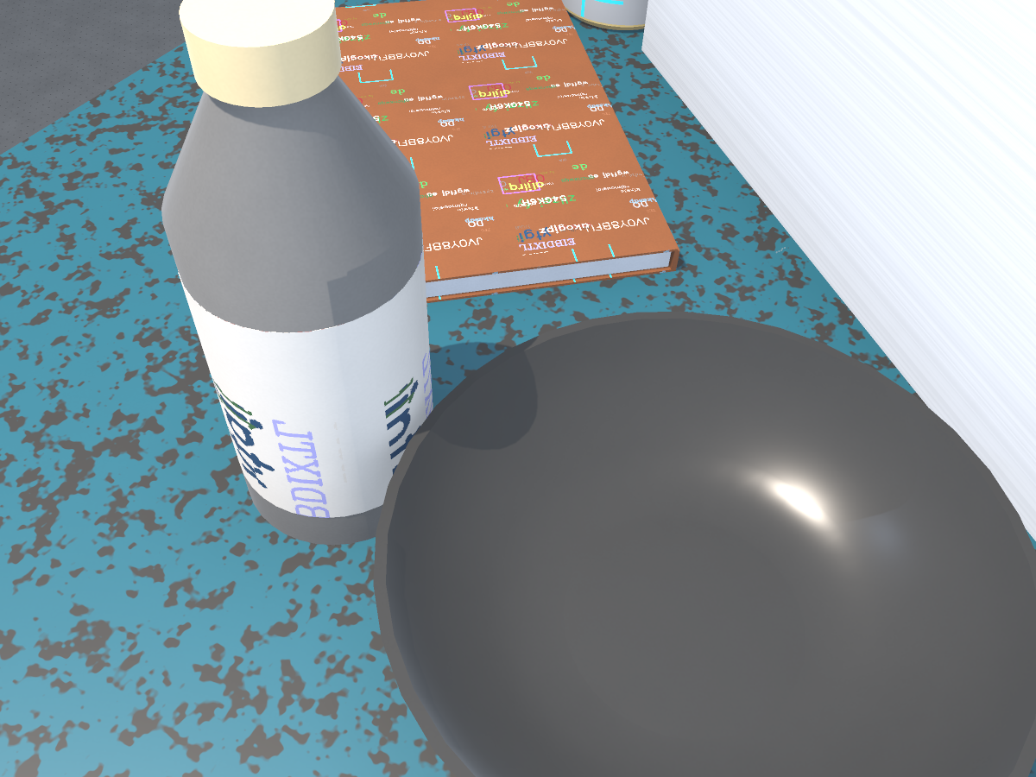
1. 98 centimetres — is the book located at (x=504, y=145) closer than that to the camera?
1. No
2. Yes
2
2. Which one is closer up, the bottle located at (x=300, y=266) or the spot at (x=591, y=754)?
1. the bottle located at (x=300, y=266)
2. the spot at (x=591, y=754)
1
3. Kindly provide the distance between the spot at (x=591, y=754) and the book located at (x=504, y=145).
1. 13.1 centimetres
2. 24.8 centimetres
2
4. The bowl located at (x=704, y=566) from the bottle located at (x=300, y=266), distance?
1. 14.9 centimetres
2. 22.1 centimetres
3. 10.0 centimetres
1
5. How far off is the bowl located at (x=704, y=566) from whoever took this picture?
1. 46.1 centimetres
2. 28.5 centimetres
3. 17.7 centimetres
2
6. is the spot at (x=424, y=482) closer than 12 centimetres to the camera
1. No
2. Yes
1
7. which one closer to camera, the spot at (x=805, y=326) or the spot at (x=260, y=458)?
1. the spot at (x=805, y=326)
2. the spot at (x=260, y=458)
2
